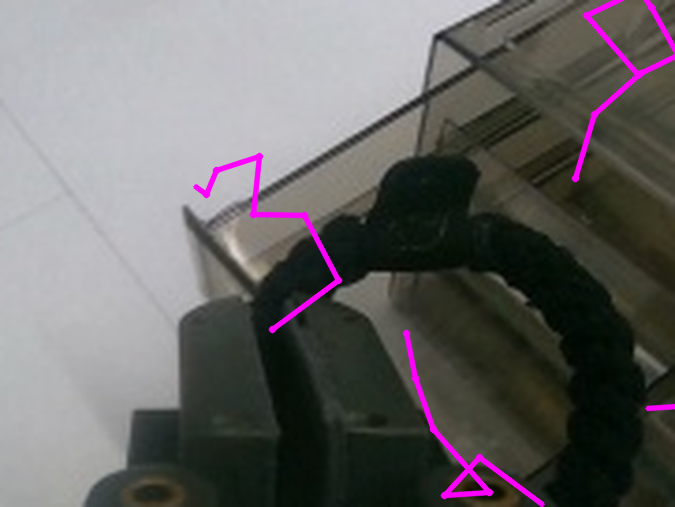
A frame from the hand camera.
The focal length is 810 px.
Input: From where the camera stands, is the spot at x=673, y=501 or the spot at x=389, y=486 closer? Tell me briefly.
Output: The spot at x=389, y=486 is closer to the camera.
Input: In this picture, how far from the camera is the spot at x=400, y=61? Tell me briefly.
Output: The camera is 13.4 inches from the spot at x=400, y=61.
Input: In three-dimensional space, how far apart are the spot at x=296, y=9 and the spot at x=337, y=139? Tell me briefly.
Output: ~3.2 inches
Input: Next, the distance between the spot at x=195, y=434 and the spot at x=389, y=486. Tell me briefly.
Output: It comes to 0.8 inches.
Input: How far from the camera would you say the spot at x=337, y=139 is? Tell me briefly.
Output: Approximately 12.3 inches.
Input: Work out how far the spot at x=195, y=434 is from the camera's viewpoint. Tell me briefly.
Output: Roughly 3.0 inches.
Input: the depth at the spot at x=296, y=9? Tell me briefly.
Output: Around 14.2 inches.
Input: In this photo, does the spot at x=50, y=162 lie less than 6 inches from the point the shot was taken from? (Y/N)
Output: N
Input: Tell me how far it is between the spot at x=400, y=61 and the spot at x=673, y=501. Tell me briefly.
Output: The distance is about 8.0 inches.
